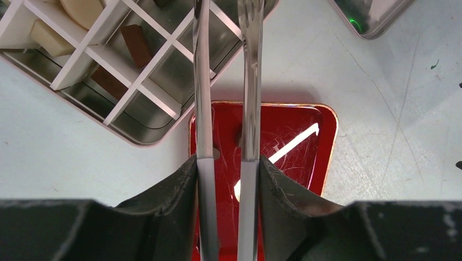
<question>from the fingertips, is the red tray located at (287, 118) under 10 inches away
(yes/no)</question>
<answer>yes</answer>
